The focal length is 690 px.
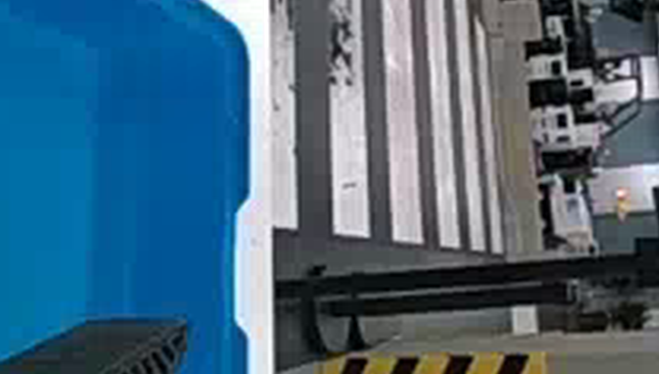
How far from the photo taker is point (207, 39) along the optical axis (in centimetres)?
46.5

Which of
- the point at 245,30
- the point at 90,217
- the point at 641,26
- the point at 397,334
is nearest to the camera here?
the point at 90,217

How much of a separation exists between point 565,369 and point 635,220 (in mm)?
4860

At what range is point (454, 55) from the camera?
494.1cm

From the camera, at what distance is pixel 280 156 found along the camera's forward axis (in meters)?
2.386

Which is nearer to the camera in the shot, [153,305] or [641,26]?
[153,305]

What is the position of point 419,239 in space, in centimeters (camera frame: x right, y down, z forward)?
(50.0, 28.1, 374.7)

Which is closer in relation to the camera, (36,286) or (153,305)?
(36,286)

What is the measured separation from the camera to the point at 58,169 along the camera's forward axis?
0.427 meters

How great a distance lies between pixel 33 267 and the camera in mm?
406

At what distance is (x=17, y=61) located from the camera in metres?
0.401

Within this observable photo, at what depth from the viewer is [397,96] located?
3558 mm

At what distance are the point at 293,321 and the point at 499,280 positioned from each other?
38.55 inches

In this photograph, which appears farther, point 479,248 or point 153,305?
point 479,248

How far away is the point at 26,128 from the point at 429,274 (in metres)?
1.315

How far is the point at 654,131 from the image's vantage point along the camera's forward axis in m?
6.434

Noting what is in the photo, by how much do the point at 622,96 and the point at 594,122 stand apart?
0.386 metres

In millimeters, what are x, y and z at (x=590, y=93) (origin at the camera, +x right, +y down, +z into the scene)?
(2656, -939, 6639)

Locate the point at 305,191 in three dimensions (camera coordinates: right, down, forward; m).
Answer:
(-0.075, 0.014, 2.556)

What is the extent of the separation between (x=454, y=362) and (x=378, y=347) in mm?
620

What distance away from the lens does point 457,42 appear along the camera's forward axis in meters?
5.061

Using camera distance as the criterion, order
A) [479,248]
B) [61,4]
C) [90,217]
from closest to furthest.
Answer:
1. [61,4]
2. [90,217]
3. [479,248]

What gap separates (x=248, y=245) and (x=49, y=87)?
0.246 metres
